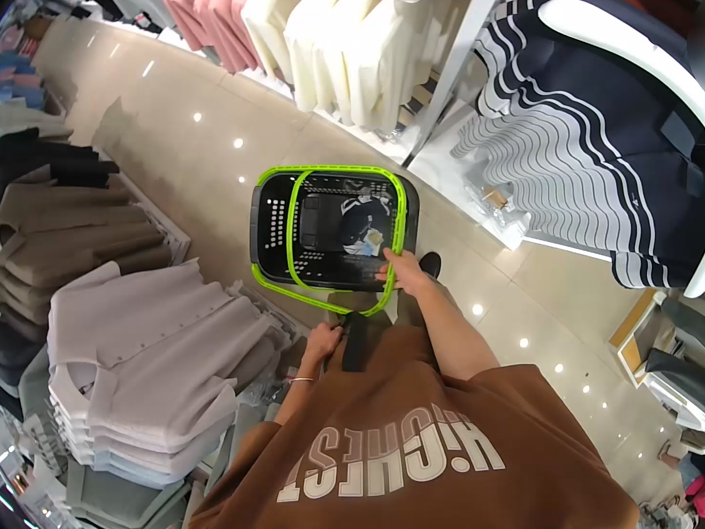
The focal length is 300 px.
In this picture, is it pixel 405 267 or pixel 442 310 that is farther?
pixel 405 267

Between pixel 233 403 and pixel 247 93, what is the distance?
4.763 ft

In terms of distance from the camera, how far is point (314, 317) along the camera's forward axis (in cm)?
148.9

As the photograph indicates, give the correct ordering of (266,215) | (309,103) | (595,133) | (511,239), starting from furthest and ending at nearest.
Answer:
(511,239) → (266,215) → (309,103) → (595,133)

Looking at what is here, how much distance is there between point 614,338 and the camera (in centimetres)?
121.2

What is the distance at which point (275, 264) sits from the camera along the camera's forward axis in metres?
1.006

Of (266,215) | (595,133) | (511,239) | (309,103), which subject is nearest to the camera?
(595,133)

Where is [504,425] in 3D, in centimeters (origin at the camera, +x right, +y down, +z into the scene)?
(13.6, 14.8, 21.3)

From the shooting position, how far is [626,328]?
119.2 cm

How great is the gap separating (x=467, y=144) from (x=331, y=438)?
2.323 ft

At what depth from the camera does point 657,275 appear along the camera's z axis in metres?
0.308

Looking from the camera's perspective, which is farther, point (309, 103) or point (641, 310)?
point (641, 310)

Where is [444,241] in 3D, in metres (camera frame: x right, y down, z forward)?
(0.407, -0.102, 1.260)

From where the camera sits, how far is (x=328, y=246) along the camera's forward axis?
4.237 ft

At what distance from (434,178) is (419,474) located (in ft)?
3.731

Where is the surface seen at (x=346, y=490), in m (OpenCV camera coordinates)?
(-0.009, 0.177, 0.181)

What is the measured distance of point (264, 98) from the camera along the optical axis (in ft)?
4.257

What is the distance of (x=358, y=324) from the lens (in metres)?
0.576

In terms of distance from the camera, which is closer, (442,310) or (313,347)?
(442,310)

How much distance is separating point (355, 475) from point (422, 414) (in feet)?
0.279

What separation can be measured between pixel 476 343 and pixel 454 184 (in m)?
0.921

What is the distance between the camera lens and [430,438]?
20.9cm

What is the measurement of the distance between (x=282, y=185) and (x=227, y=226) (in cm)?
53.5
